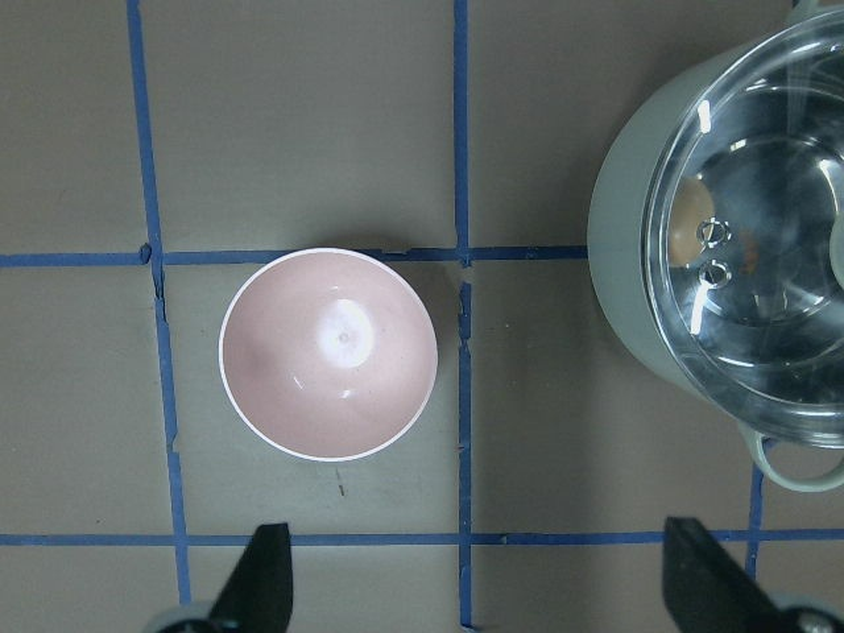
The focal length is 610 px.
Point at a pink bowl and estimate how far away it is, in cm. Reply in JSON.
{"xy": [330, 343], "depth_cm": 47.2}
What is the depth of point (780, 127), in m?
0.395
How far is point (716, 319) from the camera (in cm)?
42.4
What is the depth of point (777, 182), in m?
0.409
